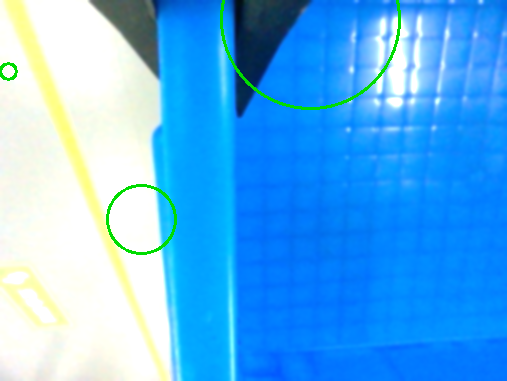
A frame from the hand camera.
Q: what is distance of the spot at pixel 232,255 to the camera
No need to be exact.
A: Approximately 7 centimetres.
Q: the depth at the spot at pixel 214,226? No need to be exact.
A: Approximately 7 centimetres.
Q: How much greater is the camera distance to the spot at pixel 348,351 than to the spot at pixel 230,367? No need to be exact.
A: Approximately 20 centimetres.
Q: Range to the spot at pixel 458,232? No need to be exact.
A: Approximately 26 centimetres.
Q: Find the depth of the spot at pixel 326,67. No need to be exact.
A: Approximately 22 centimetres.
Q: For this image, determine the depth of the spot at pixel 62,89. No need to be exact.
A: Approximately 116 centimetres.
